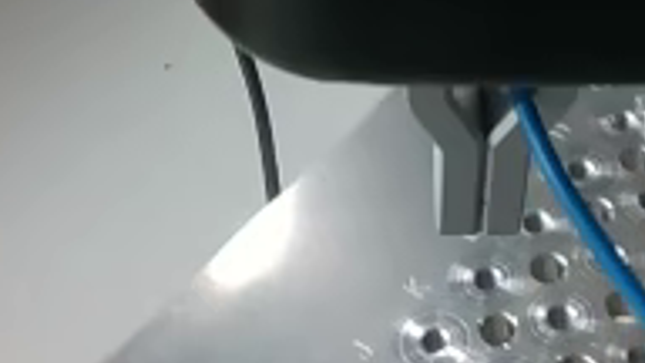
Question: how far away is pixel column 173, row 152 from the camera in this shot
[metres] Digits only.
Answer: 1.322

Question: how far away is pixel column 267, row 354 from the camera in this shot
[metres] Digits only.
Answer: 0.232

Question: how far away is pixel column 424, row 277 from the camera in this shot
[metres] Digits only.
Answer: 0.237

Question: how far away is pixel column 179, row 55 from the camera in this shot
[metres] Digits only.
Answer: 1.463

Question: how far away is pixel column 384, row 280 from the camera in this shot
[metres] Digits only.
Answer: 0.238

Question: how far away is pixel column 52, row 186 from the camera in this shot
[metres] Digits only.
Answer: 1.328

